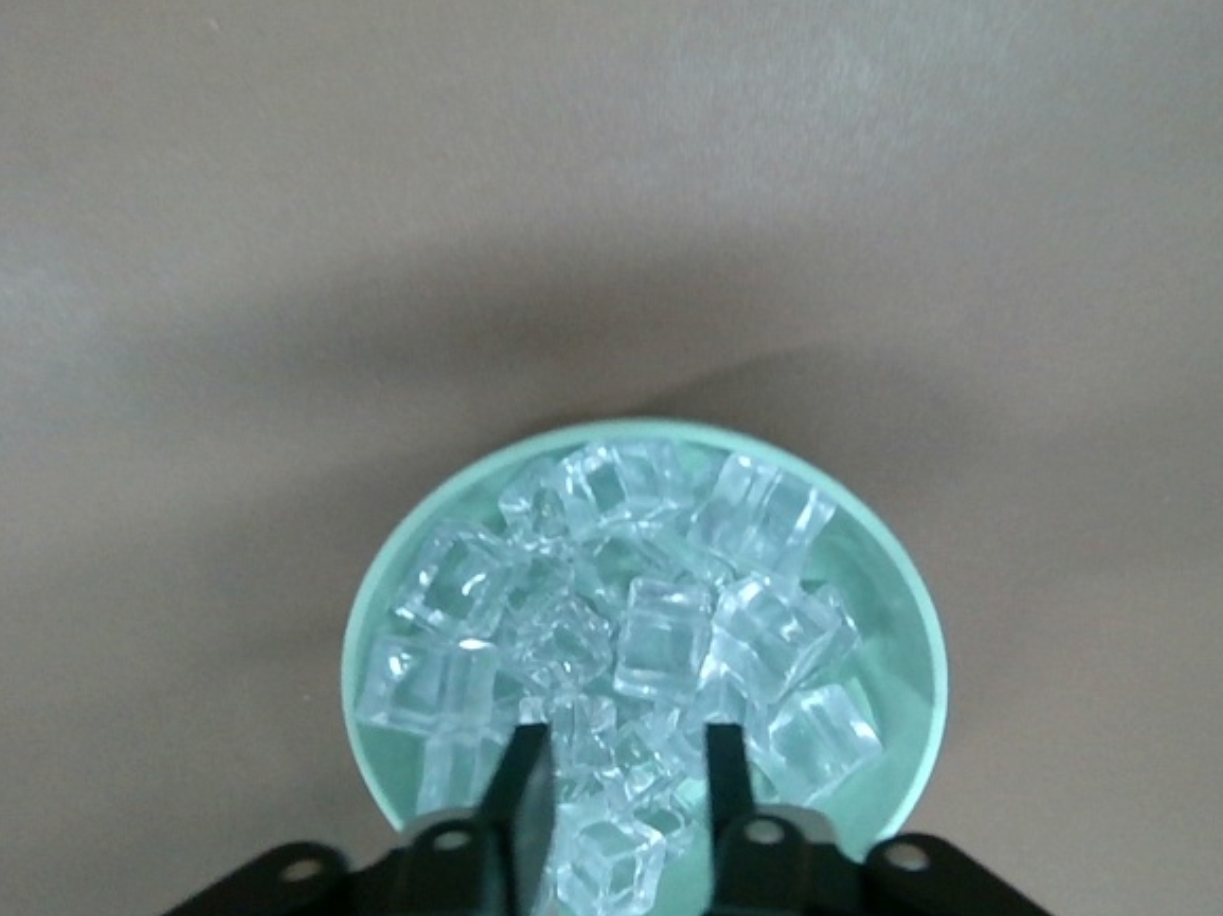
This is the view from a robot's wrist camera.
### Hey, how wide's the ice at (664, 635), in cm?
Around 2.1cm across.

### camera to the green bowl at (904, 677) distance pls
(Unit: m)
About 0.186m from the camera.

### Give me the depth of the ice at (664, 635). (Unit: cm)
19.6cm, roughly.

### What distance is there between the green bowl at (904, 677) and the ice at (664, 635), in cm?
That's roughly 5.6cm.

